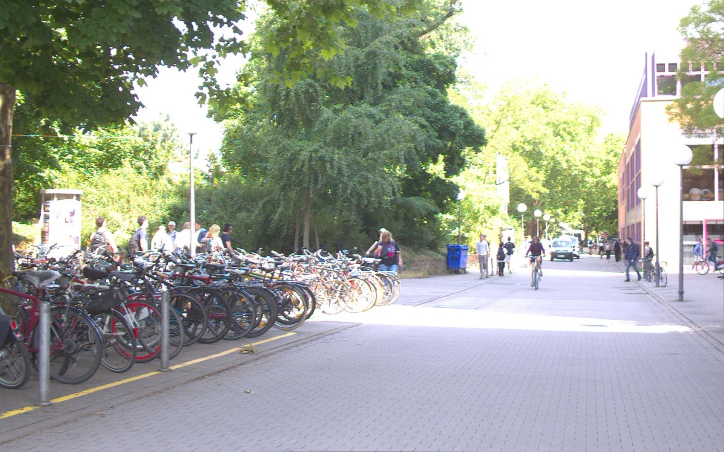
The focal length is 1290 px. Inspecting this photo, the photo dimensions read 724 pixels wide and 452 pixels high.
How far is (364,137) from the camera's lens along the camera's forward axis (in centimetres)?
4267

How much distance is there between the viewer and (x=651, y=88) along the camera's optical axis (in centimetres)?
7428

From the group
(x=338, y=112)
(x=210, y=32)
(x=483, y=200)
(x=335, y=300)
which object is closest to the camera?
(x=210, y=32)

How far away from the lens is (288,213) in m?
44.0

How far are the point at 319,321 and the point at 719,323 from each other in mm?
7083

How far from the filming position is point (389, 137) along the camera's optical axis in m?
44.8

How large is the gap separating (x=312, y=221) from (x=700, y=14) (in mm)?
19341

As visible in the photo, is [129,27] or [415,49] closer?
[129,27]

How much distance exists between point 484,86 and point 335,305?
56.3 meters

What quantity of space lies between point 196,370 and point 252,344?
318 centimetres

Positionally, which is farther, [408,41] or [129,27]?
[408,41]

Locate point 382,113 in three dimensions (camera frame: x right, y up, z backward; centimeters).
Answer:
(88, 420, -5067)

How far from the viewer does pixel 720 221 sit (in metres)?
68.6

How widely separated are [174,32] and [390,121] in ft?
117

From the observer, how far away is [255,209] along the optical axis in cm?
4583

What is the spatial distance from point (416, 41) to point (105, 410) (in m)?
43.3

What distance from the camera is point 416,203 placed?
5268 centimetres

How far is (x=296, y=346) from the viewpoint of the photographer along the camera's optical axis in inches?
652

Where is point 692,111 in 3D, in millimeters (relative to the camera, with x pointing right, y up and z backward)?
(14439, 4743, -56111)

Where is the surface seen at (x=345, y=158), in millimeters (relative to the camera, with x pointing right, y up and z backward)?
(-460, 2005, -41622)

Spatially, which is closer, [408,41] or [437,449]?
[437,449]

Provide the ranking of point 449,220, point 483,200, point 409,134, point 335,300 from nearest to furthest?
point 335,300
point 409,134
point 449,220
point 483,200

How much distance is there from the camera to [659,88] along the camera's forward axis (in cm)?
6925
